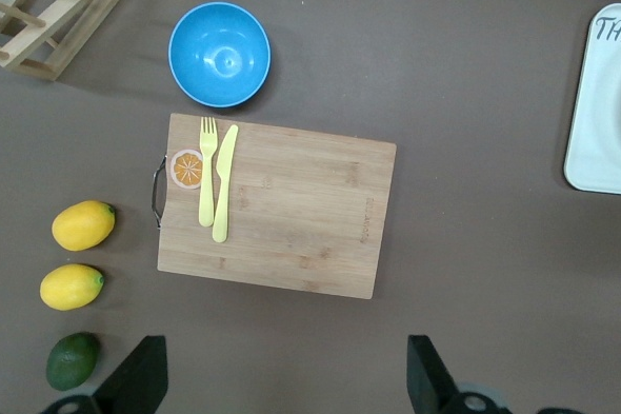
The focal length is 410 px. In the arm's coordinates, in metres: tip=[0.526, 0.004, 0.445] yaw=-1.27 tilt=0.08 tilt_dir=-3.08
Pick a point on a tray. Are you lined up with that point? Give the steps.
Tray: at (308, 196)
Where the gripper would land: (312, 183)
Error right in the picture ~ -0.006 m
Error up in the picture ~ -0.019 m
Picture right, in the arm's axes = (cos(yaw), sin(yaw)) = (cos(-1.27), sin(-1.27)) = (0.296, -0.955)
Picture up, in the arm's axes = (-sin(yaw), cos(yaw)) = (0.955, 0.296)
Move = error right * picture right + error up * picture up = -0.006 * (0.296, -0.955) + (-0.019) * (0.955, 0.296) = (-0.020, 0.000) m
Target = tip + move = (0.526, 0.004) + (-0.020, 0.000) = (0.506, 0.004) m
Distance to move = sqrt((-0.020)**2 + 0.000**2) = 0.02000 m
Lined up (within 0.02 m)? 0.02000 >= 0.02, so no
